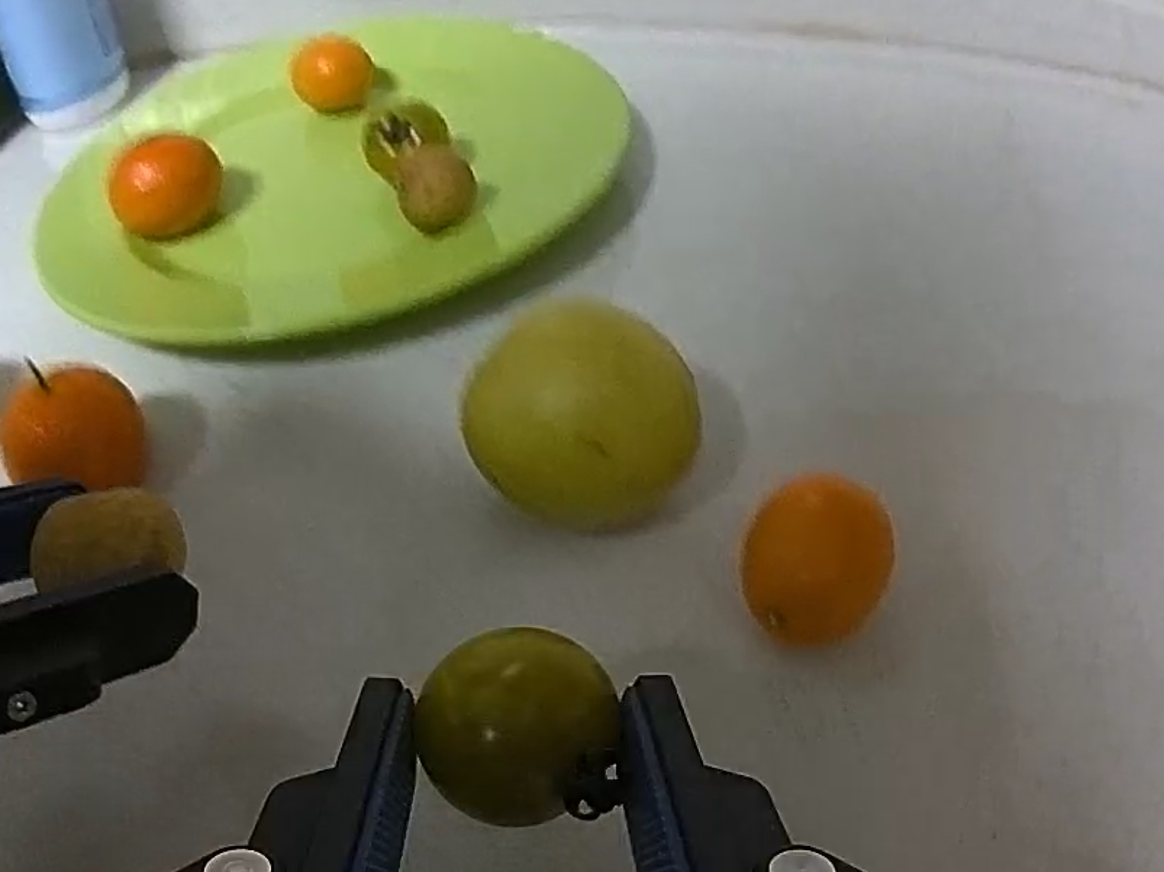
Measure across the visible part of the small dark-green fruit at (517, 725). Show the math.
Actual span ≈ 2.7 cm
Edge pixels: (508, 627), (527, 826)
Span in the image = √((527 - 508)² + (826 - 627)²) = 200 px
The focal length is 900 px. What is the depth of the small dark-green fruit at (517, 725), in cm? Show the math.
Depth = focal length · actual span / span in the image = 900 · 2.7 / 200 = 12.2 cm
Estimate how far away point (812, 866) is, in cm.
7.5
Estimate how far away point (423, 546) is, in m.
0.205
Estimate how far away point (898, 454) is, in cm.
21.1
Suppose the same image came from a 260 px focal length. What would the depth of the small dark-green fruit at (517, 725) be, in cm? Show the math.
Depth = focal length · actual span / span in the image = 260 · 2.7 / 200 = 3.5 cm
